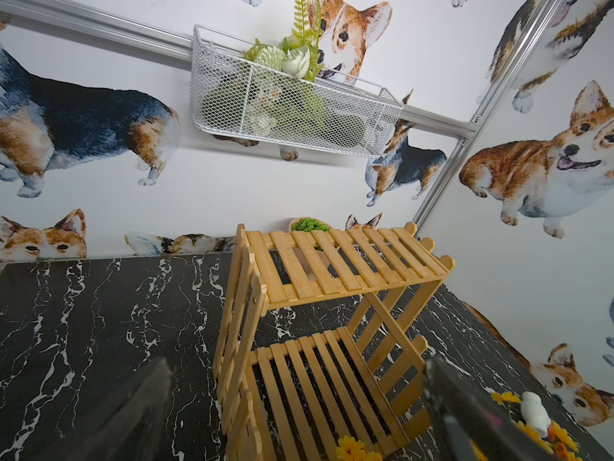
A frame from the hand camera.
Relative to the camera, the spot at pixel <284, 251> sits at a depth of 29.4 centimeters.
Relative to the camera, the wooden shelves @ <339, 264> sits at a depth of 30.7 centimeters.
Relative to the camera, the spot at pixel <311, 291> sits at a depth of 26.2 centimeters.
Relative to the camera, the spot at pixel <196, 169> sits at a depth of 53.7 centimeters.
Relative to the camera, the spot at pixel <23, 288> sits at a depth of 44.0 centimeters.
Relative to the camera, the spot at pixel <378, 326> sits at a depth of 49.9 centimeters.
